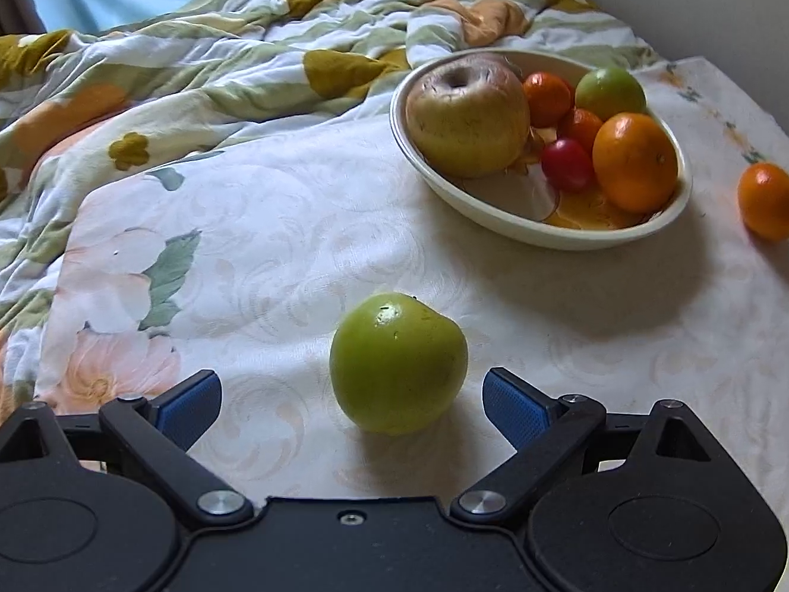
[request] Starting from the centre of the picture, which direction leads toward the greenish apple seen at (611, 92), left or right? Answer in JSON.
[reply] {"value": "right"}
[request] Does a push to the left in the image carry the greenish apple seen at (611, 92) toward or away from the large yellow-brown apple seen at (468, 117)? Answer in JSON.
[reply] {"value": "toward"}
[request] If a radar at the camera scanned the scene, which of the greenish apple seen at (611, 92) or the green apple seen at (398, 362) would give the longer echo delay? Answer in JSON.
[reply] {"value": "the greenish apple"}
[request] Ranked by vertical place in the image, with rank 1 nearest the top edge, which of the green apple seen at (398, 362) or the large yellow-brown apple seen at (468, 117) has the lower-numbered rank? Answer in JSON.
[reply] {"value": "the large yellow-brown apple"}
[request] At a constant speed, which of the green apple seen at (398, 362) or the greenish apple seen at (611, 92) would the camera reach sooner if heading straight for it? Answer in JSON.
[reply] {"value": "the green apple"}
